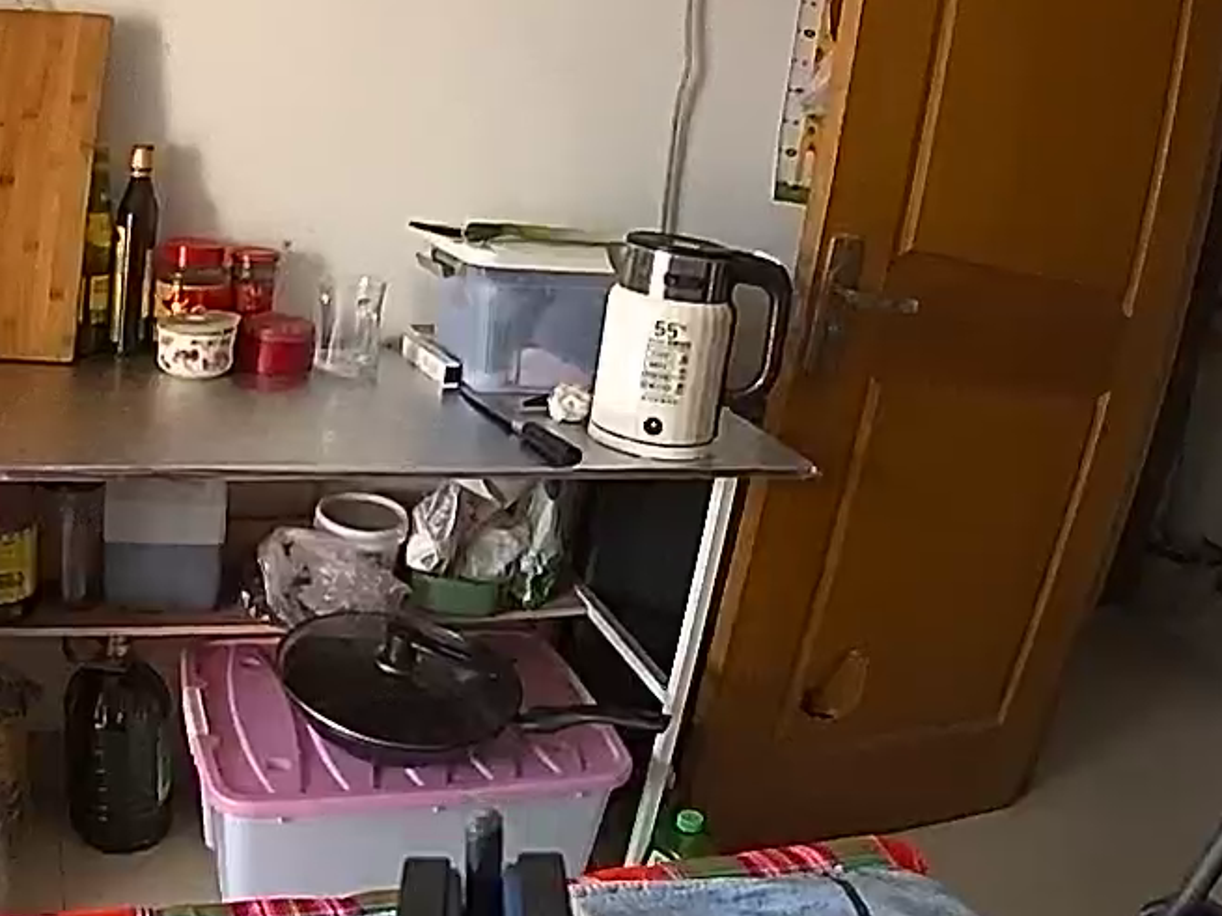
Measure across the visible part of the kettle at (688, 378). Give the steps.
Actual span ≈ 24.5 cm
Opposite edges: (678, 459), (706, 239)
Span in the image = √((706 − 678)² + (459 − 239)²) = 222 px
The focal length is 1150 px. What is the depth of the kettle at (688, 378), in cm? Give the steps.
Distance = focal length × actual span ÷ span in the image = 1150 × 24.5 ÷ 222 = 126.9 cm
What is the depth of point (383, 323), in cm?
152.1
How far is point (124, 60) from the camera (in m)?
1.277
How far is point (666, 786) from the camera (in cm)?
148.6
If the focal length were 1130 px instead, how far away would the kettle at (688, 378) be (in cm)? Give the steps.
Distance = focal length × actual span ÷ span in the image = 1130 × 24.5 ÷ 222 = 124.7 cm
